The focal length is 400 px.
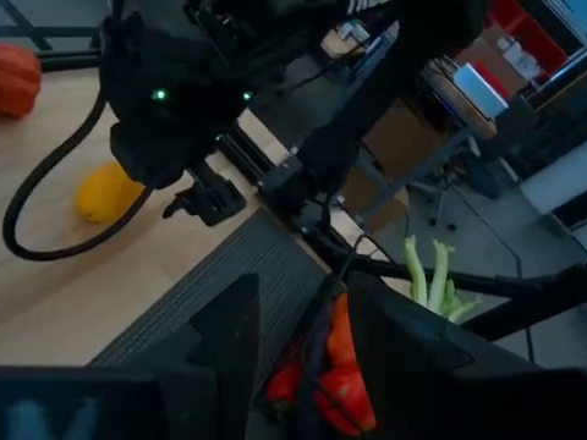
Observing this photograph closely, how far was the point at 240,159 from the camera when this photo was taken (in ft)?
2.27

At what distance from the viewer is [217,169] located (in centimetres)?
65.3

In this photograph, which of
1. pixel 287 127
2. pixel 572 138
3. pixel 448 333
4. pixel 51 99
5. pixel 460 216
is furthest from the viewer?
pixel 572 138

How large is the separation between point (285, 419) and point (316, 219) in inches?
13.57

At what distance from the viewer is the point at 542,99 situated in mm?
3765

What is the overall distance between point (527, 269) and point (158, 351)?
4.35 metres

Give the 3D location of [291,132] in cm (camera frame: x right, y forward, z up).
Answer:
(-1.6, 263.2, 57.8)

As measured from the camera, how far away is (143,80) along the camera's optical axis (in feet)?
0.87

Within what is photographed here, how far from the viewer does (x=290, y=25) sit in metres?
0.28

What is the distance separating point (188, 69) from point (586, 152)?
208.53 inches

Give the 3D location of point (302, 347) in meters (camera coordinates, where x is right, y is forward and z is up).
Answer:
(0.010, 0.472, -0.152)

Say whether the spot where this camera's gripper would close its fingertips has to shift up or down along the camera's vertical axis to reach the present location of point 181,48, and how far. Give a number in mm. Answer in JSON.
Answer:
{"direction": "up", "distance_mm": 138}

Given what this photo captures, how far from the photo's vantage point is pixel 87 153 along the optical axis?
0.49 meters

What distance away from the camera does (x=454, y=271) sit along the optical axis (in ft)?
2.06

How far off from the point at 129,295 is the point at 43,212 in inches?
5.06

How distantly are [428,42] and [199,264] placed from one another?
0.39m

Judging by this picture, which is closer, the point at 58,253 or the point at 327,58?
the point at 58,253

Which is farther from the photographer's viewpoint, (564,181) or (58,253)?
(564,181)

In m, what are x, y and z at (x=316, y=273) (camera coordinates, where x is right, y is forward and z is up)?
(0.037, 0.663, -0.088)

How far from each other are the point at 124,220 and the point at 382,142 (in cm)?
223.1

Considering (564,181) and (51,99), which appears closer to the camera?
(51,99)

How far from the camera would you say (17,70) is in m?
0.41

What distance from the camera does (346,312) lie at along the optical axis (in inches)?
18.40

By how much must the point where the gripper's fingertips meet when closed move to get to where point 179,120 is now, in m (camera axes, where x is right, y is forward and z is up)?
(-0.096, 0.206, 0.101)

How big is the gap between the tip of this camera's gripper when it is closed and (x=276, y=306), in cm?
46.3

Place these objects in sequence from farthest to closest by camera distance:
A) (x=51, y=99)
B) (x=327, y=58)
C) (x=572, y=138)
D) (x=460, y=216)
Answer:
(x=572, y=138), (x=460, y=216), (x=327, y=58), (x=51, y=99)

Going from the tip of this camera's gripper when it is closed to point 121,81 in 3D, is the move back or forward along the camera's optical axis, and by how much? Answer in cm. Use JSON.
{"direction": "forward", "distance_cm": 16.6}
